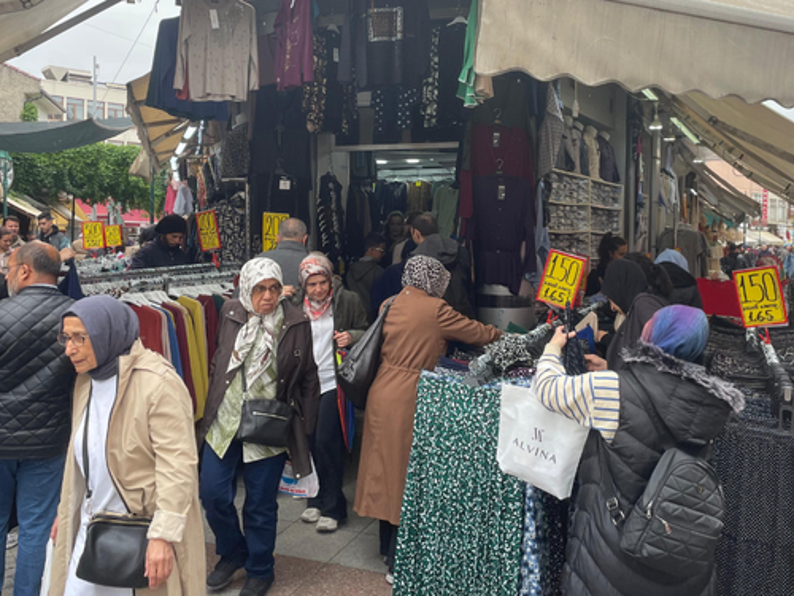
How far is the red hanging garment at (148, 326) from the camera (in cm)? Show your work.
Opposite edges: (128, 303), (164, 356)
Real span ≈ 40.7 cm
Apparent span = √((164 − 128)² + (356 − 303)²) = 64 px
Focal length ≈ 710 px
Depth = focal length × real span / apparent span = 710 × 40.7 / 64 = 451.5 cm
